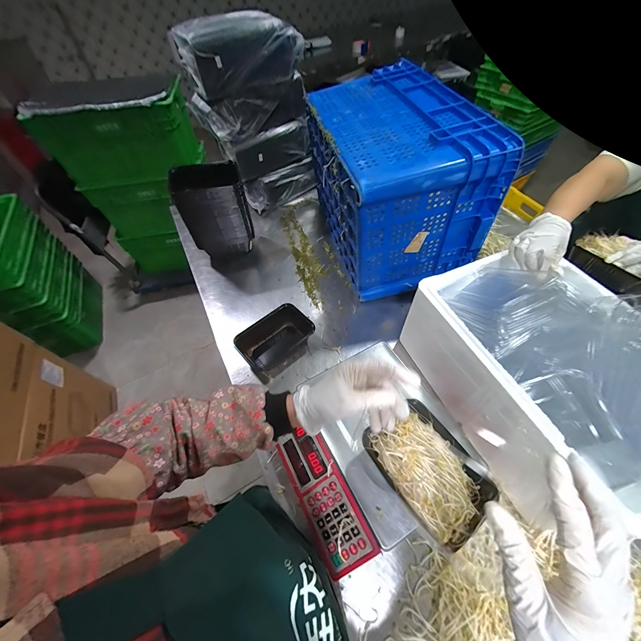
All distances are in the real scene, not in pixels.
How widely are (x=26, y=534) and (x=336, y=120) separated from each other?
33.14 inches

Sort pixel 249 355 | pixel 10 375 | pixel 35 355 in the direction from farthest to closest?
pixel 35 355, pixel 10 375, pixel 249 355

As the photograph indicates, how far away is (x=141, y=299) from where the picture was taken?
189.4 cm

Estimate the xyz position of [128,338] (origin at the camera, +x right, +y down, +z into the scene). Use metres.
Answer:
(-1.245, 0.118, 1.797)

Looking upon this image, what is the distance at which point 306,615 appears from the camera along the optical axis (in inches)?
10.93

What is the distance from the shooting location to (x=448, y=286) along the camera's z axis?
1.874ft

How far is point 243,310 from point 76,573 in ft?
2.13

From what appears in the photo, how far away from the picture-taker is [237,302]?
828mm

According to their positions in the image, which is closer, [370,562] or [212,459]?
[212,459]

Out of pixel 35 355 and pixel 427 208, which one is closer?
pixel 427 208

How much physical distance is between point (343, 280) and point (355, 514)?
0.61m

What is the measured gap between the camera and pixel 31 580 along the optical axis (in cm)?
16.0

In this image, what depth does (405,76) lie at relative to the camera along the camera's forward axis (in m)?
0.76

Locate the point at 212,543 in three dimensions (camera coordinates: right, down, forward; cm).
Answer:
(-9.5, 19.7, 24.4)

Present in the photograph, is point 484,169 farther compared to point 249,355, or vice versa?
point 249,355

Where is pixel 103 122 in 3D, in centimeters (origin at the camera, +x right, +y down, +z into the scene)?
(-91.8, -83.7, 117.3)

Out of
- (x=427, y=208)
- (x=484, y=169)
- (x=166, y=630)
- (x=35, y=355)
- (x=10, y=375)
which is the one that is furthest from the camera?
(x=35, y=355)

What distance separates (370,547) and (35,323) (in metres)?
1.81

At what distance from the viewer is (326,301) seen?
32.33 inches

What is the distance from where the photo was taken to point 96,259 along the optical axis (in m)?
1.99

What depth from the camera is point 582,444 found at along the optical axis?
0.50 meters

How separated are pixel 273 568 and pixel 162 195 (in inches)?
65.01

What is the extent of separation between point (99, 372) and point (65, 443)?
1.77 m
